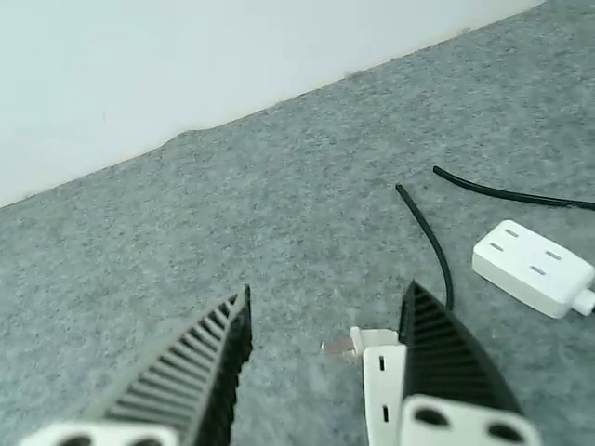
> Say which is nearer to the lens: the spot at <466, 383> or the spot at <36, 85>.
the spot at <466, 383>
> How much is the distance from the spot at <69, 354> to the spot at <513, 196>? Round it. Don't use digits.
thirty-one centimetres
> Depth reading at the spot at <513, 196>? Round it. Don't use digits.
twenty-six centimetres
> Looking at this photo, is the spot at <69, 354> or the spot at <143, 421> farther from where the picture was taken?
the spot at <69, 354>
